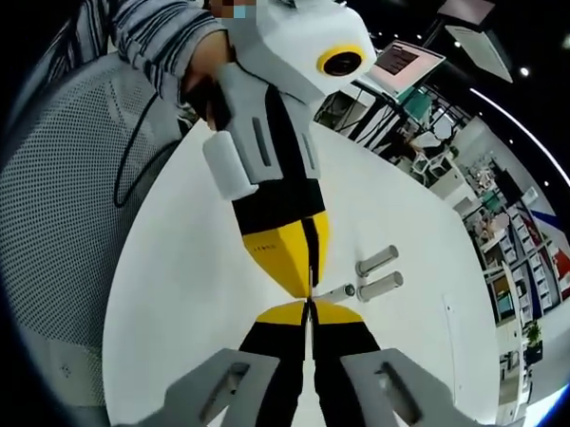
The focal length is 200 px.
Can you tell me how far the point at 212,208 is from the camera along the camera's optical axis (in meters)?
0.23

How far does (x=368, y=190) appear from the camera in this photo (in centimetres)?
40.6

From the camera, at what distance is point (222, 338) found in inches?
5.94

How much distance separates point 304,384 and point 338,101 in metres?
2.48

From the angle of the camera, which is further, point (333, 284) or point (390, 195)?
point (390, 195)

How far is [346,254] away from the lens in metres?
0.27

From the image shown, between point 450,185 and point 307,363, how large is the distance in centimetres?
344.8

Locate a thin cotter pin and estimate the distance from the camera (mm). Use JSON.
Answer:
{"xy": [311, 283], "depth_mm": 107}

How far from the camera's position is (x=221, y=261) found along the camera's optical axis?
7.70 inches

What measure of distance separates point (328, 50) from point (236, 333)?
22.1 cm

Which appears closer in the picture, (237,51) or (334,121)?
(237,51)

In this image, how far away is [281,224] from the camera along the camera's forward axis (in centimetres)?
9.2

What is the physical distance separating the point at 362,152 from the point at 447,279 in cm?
42.6

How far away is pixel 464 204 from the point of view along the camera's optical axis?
2477mm

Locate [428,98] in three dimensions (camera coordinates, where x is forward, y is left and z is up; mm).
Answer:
(1143, -1181, 973)

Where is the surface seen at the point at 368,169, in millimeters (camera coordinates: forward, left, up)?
(468, -209, 112)

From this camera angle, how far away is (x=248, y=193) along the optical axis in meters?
0.09

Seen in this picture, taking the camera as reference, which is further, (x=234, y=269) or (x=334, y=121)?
(x=334, y=121)
